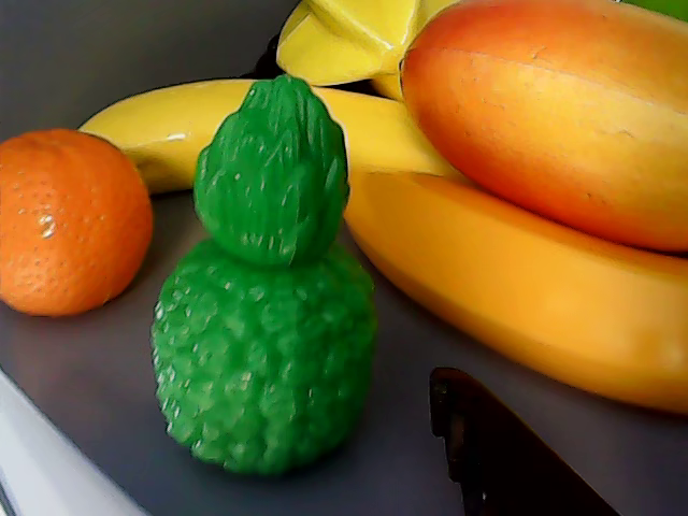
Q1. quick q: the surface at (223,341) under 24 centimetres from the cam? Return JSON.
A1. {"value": true}

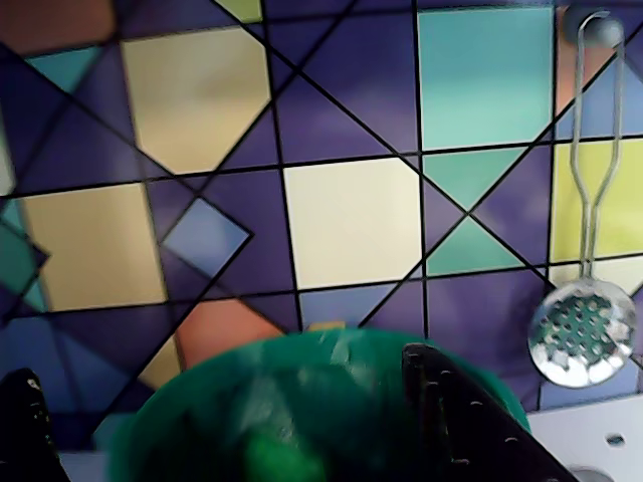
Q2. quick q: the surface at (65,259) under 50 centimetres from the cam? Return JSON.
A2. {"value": true}

